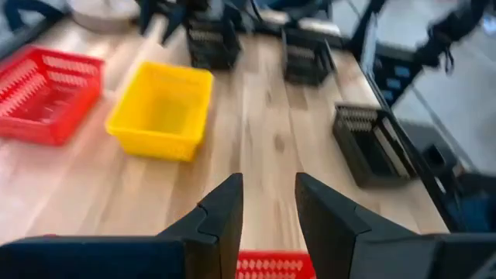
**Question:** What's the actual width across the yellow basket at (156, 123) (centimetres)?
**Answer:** 11.4 cm

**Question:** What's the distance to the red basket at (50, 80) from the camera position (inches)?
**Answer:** 15.5 in

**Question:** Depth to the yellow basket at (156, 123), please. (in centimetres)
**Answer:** 39.6 cm

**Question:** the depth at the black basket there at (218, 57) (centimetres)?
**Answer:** 51.9 cm

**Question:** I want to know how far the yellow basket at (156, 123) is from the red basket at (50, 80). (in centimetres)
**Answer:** 18.1 cm

